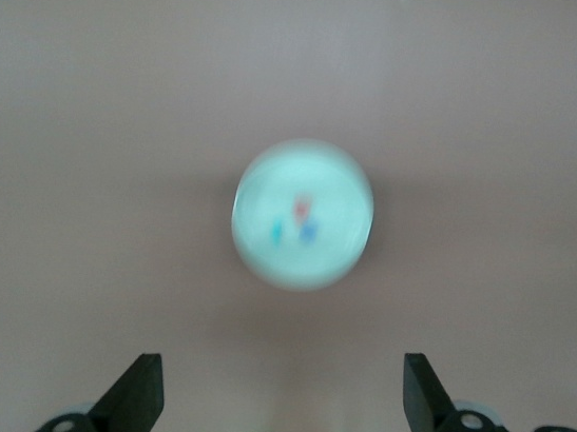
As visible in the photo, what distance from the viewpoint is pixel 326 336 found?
0.66 m

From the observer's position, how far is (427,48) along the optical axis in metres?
0.53

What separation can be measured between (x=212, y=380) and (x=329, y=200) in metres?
0.37

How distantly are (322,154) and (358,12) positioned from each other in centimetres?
19.4

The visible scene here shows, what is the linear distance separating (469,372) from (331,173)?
405 millimetres

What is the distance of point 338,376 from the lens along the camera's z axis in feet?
2.22

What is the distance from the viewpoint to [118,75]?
0.57m

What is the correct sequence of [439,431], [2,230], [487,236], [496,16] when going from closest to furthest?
[439,431] < [496,16] < [487,236] < [2,230]

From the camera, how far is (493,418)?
671 mm

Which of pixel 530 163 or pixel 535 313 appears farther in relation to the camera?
pixel 535 313

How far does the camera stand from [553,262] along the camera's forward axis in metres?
0.60

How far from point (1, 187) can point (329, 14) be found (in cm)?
54.1

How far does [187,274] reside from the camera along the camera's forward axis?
645 millimetres

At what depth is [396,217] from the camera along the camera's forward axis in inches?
23.51

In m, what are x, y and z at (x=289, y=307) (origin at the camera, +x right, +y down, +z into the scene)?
(0.002, 0.143, 0.647)

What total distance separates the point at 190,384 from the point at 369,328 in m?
0.32

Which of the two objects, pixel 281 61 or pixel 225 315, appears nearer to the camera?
pixel 281 61

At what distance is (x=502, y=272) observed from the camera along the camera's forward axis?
60.8 cm

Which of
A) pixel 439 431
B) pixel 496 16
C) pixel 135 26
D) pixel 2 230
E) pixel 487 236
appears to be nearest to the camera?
pixel 439 431

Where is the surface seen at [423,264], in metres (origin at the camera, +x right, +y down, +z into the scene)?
(0.206, 0.075, 0.614)

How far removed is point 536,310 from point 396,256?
242 mm

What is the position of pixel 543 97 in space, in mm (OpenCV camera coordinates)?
(351, -163, 537)

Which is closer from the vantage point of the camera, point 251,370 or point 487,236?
point 487,236
